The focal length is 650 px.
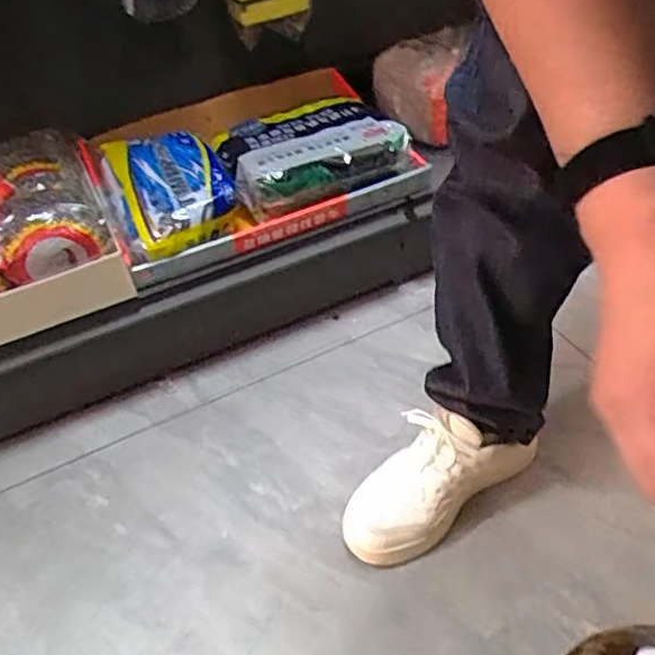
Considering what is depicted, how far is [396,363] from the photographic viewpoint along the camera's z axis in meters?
0.88

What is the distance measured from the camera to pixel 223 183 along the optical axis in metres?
0.80

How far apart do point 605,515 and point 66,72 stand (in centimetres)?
95.5

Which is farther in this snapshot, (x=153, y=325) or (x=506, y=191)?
(x=153, y=325)

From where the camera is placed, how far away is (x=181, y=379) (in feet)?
2.92

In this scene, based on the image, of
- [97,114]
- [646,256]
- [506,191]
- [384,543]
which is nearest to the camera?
[646,256]

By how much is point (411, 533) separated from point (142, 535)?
0.988 feet

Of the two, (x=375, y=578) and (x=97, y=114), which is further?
(x=97, y=114)

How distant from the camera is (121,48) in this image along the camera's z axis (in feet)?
3.55

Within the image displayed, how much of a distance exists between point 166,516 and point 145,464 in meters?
0.09

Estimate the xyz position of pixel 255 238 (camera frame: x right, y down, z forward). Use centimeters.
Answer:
(-9.1, -11.3, 81.9)

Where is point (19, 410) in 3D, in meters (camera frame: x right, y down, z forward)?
(-0.379, 0.102, 0.796)

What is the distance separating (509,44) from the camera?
1.137ft

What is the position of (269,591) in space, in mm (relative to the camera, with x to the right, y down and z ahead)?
(-61, 274, 673)

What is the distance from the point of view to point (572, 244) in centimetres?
53.8

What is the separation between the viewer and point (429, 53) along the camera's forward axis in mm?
1001

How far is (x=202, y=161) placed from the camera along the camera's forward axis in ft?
2.71

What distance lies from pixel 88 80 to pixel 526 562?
0.92 m

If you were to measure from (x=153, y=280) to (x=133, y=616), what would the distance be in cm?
37.2

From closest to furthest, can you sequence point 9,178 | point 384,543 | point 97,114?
point 384,543 → point 9,178 → point 97,114

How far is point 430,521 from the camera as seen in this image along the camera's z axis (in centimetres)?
66.3

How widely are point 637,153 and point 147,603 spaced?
615 mm

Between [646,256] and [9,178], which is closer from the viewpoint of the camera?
[646,256]
